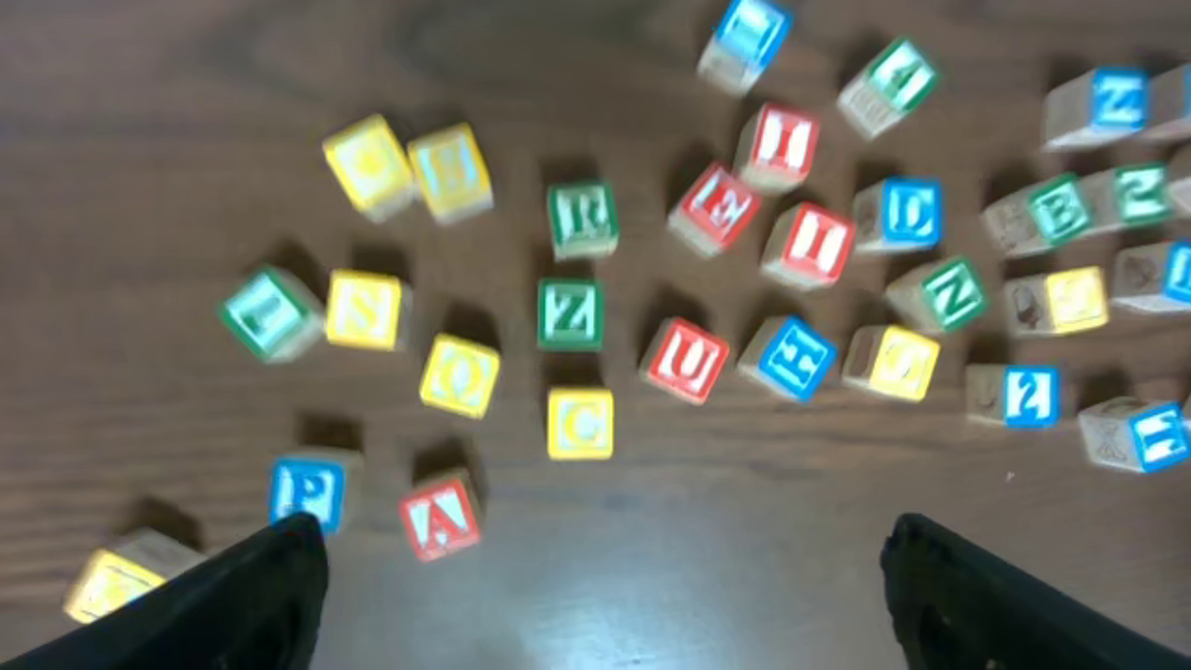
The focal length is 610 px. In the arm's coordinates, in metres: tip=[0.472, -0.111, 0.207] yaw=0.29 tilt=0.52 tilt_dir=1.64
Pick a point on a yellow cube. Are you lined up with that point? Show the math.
Yellow cube: at (581, 406)
Spot straight below the gripper: (547, 430)
Gap right in the image: about 0.016 m
Gap up in the image: about 0.011 m
Image right, in the arm's axes = (cos(yaw), sin(yaw)) = (cos(0.29), sin(0.29)) = (0.958, 0.286)
Image up, in the arm's axes = (-sin(yaw), cos(yaw)) = (-0.286, 0.958)
Move = gap right * image right + gap up * image up = 0.016 * (0.958, 0.286) + 0.011 * (-0.286, 0.958) = (0.012, 0.015) m
New position = tip + move = (0.472, -0.111) + (0.012, 0.015) = (0.484, -0.096) m
Length of the move = sqrt(0.012^2 + 0.015^2) = 0.019 m
Lined up (within 0.02 m)? 0.019 < 0.02, so yes
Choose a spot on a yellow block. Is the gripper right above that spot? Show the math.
Yellow block: at (907, 354)
Spot straight below the gripper: (547, 430)
Gap right in the image: about 0.174 m
Gap up in the image: about 0.037 m
Image right, in the arm's axes = (cos(yaw), sin(yaw)) = (cos(0.29), sin(0.29)) = (0.958, 0.286)
Image up, in the arm's axes = (-sin(yaw), cos(yaw)) = (-0.286, 0.958)
Move = gap right * image right + gap up * image up = 0.174 * (0.958, 0.286) + 0.037 * (-0.286, 0.958) = (0.156, 0.085) m
New position = tip + move = (0.472, -0.111) + (0.156, 0.085) = (0.628, -0.026) m
Length of the move = sqrt(0.156^2 + 0.085^2) = 0.178 m
Lined up (within 0.02 m)? 0.178 >= 0.02, so no
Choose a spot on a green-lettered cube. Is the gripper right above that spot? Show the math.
Green-lettered cube: at (568, 298)
Spot straight below the gripper: (547, 430)
Gap right in the image: about 0.009 m
Gap up in the image: about 0.060 m
Image right, in the arm's axes = (cos(yaw), sin(yaw)) = (cos(0.29), sin(0.29)) = (0.958, 0.286)
Image up, in the arm's axes = (-sin(yaw), cos(yaw)) = (-0.286, 0.958)
Move = gap right * image right + gap up * image up = 0.009 * (0.958, 0.286) + 0.060 * (-0.286, 0.958) = (-0.009, 0.060) m
New position = tip + move = (0.472, -0.111) + (-0.009, 0.060) = (0.463, -0.051) m
Length of the move = sqrt((-0.009)^2 + 0.060^2) = 0.061 m
Lined up (within 0.02 m)? 0.061 >= 0.02, so no
